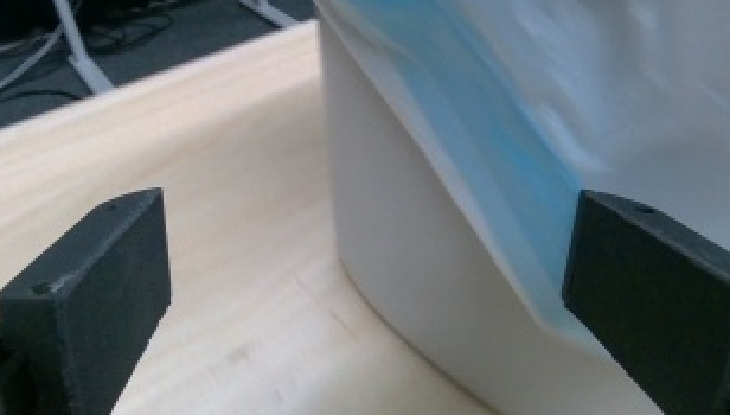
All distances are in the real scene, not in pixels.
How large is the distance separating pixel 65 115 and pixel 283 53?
0.175m

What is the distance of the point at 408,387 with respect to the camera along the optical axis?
21.4 centimetres

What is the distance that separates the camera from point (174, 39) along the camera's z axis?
2027 millimetres

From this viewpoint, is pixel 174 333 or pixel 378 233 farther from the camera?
pixel 174 333

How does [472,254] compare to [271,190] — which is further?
[271,190]

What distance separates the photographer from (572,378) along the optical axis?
17.6 cm

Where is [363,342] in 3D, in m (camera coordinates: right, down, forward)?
(-0.001, 0.059, 0.228)

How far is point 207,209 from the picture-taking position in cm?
28.4

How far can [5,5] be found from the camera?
1.877 metres

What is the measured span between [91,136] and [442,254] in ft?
0.886

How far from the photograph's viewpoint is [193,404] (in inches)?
8.04

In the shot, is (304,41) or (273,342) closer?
(273,342)

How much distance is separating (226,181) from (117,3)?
227.4 cm

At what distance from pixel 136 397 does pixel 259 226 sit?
104 mm

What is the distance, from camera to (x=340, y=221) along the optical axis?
0.233 meters

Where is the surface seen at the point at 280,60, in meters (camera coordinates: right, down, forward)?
(-0.070, -0.121, 0.412)

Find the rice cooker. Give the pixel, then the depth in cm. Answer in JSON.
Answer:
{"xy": [413, 254], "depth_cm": 19.0}

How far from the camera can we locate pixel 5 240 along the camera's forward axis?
26.4 cm
